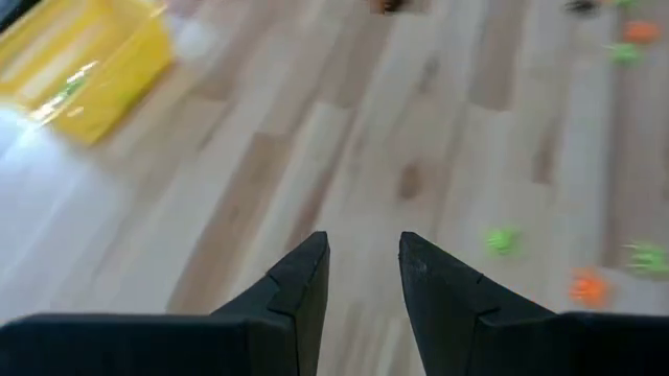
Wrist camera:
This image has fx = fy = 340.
Q: As pictured, is the yellow basket at pixel <87, 47> to the right or the left of the gripper fingers?
A: left
Q: Which horizontal direction in the frame leads the orange spider at pixel <589, 292> to the yellow basket at pixel <87, 47>?
A: left
Q: Looking at this image, would you say the gripper sits to the right of the green spider at pixel <649, 257>?
A: no
Q: If we drive the gripper forward 6 cm, do the fingertips go past the point where they'd be even with the green spider at pixel <649, 257>?
A: no
Q: Toward the yellow basket at pixel <87, 47> in the image: is the green spider at pixel <649, 257> moved up or down?
A: up
Q: Compared to the orange spider at pixel <589, 292>, is the yellow basket at pixel <87, 47> down or up on screen?
A: up
